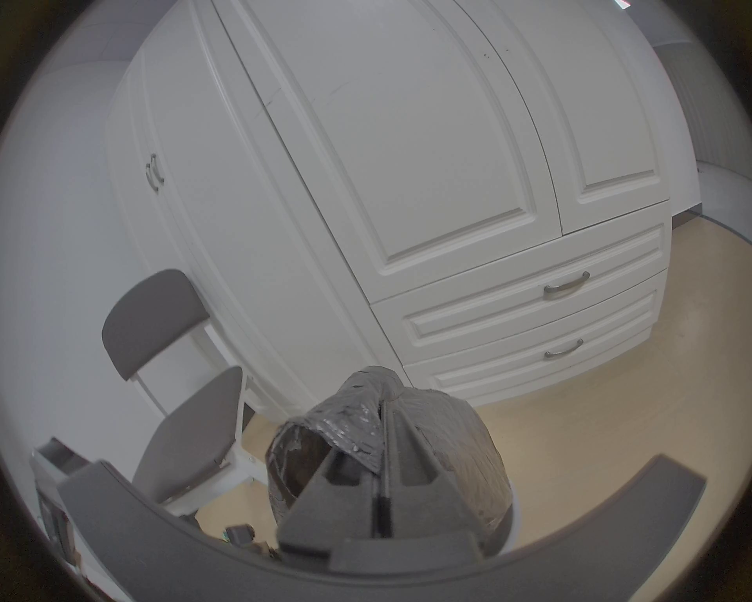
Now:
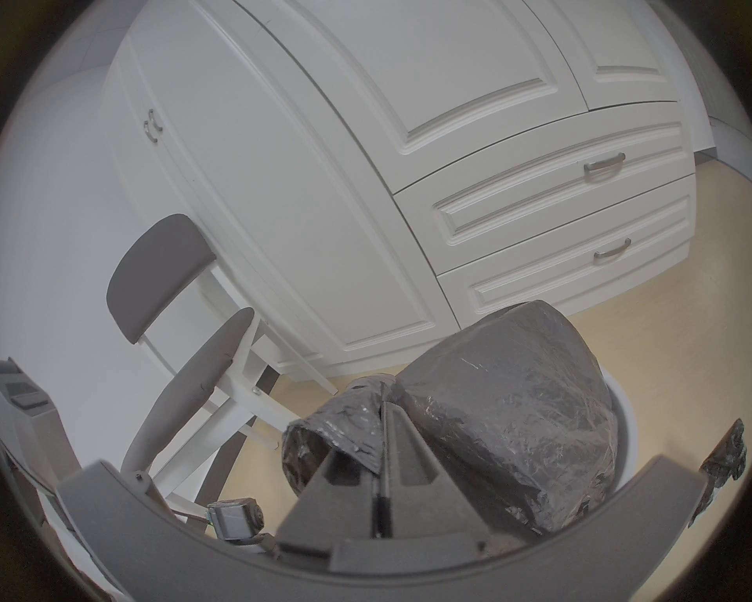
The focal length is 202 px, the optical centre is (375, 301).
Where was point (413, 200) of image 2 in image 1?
[387, 310]
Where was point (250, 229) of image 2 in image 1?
[243, 301]
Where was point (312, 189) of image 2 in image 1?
[301, 285]
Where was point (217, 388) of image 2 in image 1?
[225, 460]
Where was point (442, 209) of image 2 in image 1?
[411, 319]
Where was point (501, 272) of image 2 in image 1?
[458, 367]
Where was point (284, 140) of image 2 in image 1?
[279, 237]
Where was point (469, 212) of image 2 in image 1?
[434, 324]
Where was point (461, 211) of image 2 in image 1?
[428, 322]
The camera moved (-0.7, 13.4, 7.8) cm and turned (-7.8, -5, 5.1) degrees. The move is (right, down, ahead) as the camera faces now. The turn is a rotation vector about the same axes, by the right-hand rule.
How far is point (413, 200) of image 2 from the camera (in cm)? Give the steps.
Match in image 1: (387, 310)
Lens distortion: too large to triangulate
Estimated depth ≈ 32.7 cm
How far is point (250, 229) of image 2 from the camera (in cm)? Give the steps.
Match in image 1: (243, 301)
Lens distortion: too large to triangulate
Estimated depth ≈ 42.2 cm
